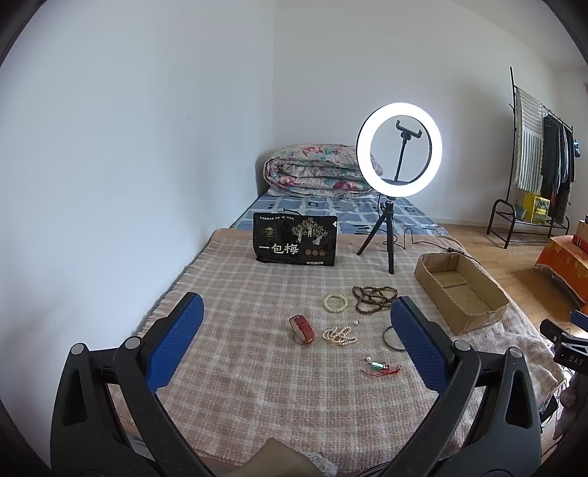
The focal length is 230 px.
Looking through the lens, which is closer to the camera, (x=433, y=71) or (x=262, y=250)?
(x=262, y=250)

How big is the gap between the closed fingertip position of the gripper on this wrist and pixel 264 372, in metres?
0.29

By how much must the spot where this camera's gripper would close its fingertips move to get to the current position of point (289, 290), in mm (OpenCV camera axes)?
(-12, 109, 409)

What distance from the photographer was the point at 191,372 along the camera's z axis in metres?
0.31

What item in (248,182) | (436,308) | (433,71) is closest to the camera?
(436,308)

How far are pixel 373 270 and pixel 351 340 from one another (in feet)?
0.90

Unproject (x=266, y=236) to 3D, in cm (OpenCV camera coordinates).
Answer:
(-8.0, 1.3, 64.1)

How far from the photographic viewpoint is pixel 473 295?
451 millimetres

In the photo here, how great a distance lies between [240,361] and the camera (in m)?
0.34

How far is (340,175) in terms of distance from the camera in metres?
1.36

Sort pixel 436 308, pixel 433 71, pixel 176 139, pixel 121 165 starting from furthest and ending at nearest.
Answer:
pixel 433 71 > pixel 176 139 > pixel 436 308 > pixel 121 165

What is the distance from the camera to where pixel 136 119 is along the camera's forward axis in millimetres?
350

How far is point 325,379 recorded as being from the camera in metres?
0.31

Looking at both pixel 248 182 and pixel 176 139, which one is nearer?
pixel 176 139

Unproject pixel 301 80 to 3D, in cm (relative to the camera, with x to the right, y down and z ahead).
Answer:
(5.2, -121.9, 152.9)

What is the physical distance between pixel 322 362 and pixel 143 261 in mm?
430

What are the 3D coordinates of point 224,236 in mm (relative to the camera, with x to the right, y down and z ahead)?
(-254, 17, 797)

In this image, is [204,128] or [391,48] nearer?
[204,128]

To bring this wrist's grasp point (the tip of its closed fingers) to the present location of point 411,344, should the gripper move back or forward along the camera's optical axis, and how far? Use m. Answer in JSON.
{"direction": "back", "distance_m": 0.047}

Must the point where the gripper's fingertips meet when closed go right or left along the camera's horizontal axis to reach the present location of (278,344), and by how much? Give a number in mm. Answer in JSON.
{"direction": "left", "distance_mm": 29}

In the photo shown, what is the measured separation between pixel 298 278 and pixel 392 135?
1.63 meters

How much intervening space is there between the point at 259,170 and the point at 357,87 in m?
1.06

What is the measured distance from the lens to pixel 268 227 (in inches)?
25.01

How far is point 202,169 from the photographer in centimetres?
69.4

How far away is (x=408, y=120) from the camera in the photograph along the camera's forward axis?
19.11 inches

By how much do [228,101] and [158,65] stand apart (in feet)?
1.55

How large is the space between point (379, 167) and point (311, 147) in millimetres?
451
